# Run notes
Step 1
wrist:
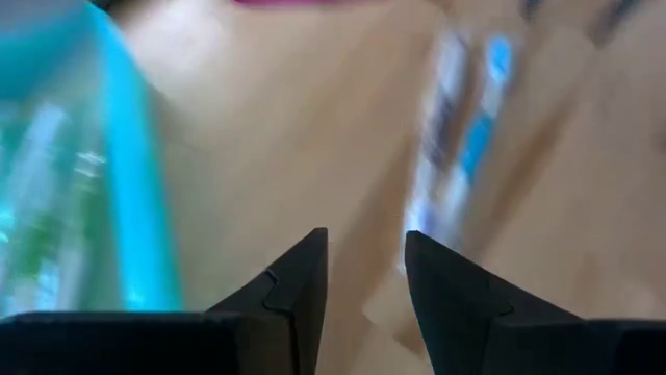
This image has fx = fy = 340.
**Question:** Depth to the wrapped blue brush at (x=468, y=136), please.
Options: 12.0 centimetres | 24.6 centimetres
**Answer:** 24.6 centimetres

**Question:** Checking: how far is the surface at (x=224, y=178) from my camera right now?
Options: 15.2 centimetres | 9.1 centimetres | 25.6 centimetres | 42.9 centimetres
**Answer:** 25.6 centimetres

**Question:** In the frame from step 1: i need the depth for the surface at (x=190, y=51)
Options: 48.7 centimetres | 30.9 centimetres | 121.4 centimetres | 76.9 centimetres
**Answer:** 30.9 centimetres

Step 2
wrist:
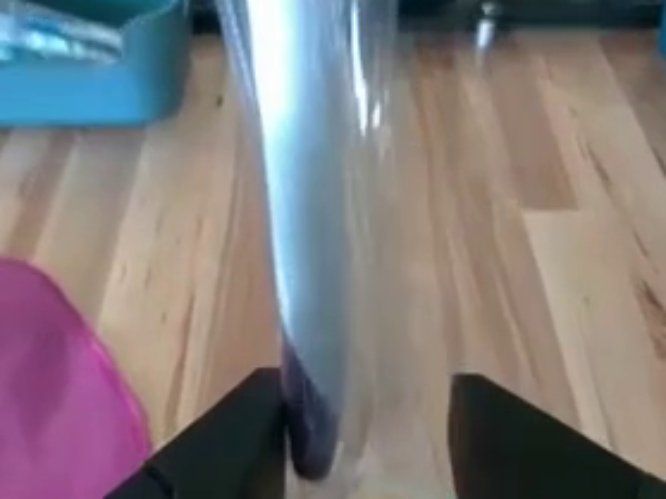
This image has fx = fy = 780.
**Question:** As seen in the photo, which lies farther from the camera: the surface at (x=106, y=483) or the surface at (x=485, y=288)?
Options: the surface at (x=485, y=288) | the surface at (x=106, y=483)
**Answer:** the surface at (x=485, y=288)

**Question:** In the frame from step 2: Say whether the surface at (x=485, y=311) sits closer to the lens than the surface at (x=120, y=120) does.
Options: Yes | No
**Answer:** Yes

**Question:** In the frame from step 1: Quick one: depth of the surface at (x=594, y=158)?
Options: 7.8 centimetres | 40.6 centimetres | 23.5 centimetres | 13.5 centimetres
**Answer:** 23.5 centimetres

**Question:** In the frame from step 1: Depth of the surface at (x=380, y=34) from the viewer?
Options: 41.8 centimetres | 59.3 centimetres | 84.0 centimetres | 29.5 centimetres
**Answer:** 29.5 centimetres

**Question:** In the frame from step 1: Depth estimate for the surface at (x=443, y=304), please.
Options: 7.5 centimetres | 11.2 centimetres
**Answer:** 7.5 centimetres

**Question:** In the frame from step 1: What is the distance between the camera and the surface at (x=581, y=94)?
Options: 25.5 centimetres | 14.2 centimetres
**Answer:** 25.5 centimetres

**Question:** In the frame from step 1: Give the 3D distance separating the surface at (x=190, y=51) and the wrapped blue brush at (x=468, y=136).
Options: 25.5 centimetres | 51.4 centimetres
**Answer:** 25.5 centimetres

